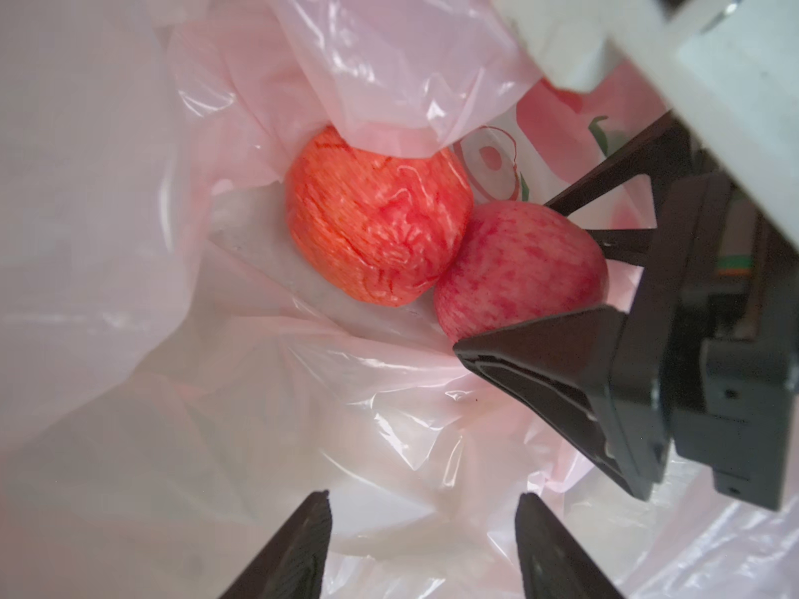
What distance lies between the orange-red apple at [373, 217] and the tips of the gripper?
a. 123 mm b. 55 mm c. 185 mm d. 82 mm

d

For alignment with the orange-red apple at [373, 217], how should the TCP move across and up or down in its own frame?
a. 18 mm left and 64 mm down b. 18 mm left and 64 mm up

b

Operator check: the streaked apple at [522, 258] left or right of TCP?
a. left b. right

b

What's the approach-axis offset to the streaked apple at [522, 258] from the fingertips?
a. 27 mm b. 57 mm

b

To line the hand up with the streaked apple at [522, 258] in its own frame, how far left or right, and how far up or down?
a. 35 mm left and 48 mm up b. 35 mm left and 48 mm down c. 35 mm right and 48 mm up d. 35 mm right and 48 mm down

c

